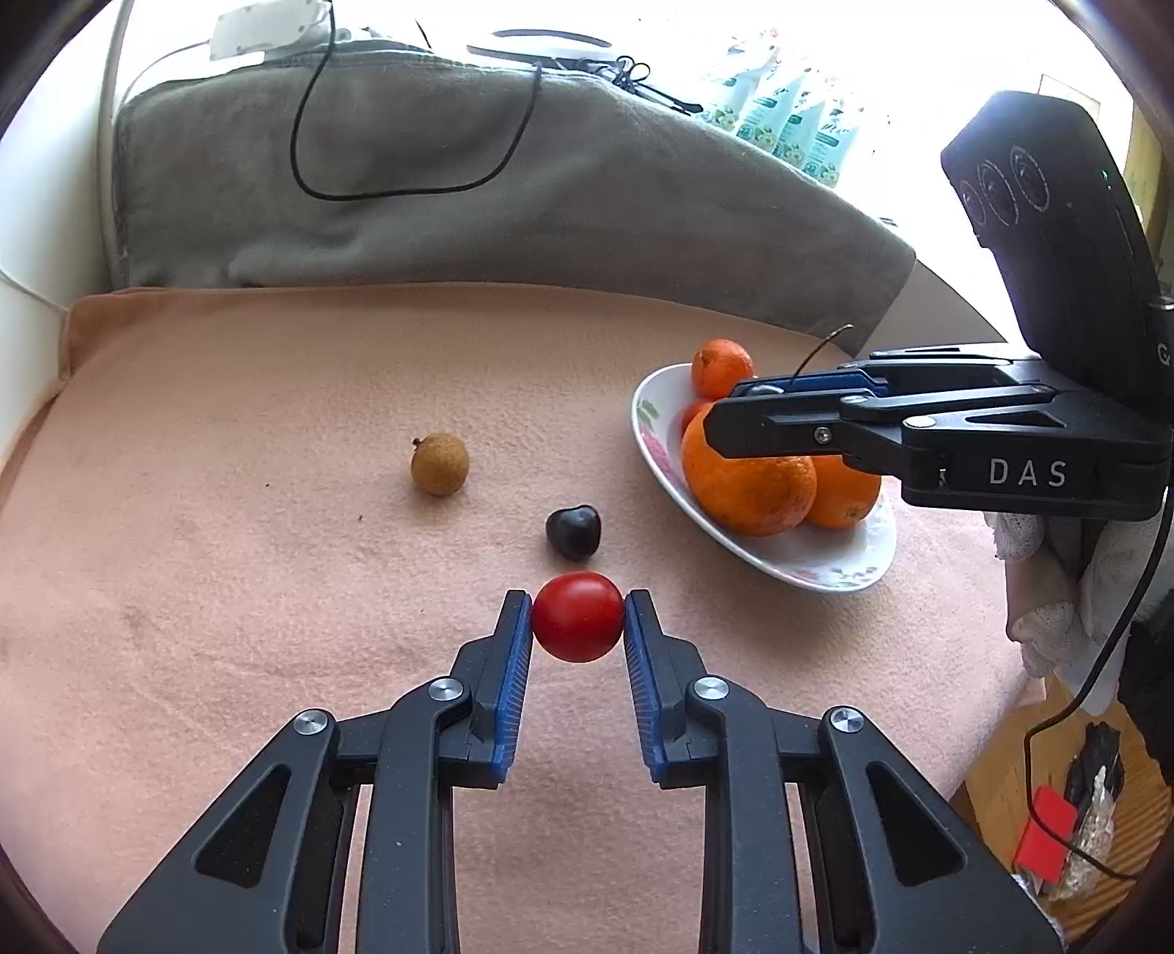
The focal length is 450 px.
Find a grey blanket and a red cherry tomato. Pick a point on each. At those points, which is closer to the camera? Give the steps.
Grey blanket: at (617, 194), depth ≈ 28.3 cm
Red cherry tomato: at (577, 617), depth ≈ 10.9 cm
Comparison: 10.9 < 28.3
Answer: red cherry tomato
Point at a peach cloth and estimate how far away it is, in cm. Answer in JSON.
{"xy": [221, 551], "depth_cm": 14.4}
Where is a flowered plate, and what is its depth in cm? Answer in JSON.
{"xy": [813, 558], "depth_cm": 21.3}
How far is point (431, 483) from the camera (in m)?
0.188
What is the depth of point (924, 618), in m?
0.217
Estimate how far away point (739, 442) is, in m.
0.129
